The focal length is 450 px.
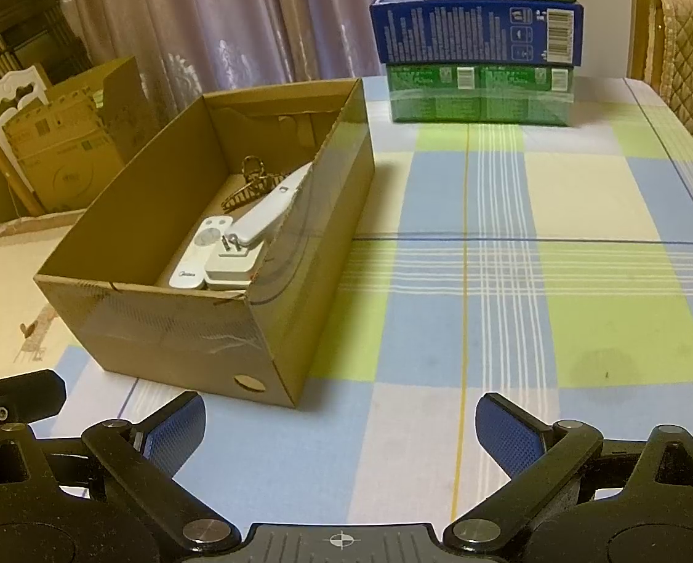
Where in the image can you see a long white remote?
(268, 213)

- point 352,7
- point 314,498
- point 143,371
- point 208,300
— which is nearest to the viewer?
point 208,300

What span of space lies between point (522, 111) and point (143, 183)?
0.506 m

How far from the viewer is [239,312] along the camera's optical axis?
27.6 cm

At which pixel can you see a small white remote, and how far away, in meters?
(194,256), 0.489 meters

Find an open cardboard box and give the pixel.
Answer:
(194, 330)

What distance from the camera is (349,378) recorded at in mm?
370

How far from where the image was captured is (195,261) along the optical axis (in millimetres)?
481

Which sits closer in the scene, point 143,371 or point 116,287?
point 116,287

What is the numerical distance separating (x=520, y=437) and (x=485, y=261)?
357 mm

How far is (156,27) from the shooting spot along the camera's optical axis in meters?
1.526

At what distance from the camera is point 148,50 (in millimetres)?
1608

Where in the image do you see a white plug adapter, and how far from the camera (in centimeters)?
(232, 268), 44.6 centimeters

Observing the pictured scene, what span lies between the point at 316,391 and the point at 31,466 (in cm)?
31.1

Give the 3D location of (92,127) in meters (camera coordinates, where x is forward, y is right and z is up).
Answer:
(1.077, -0.695, 0.426)

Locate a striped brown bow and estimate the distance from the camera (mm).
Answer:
(250,185), 560 mm

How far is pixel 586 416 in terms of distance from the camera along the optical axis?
12.03 inches

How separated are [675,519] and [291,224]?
29.6 centimetres

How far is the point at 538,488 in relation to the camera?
6.6cm

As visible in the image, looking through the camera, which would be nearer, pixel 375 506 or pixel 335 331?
pixel 375 506

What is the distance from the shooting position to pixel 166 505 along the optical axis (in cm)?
6.2

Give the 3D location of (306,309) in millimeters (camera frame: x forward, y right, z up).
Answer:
(365, -31, -22)
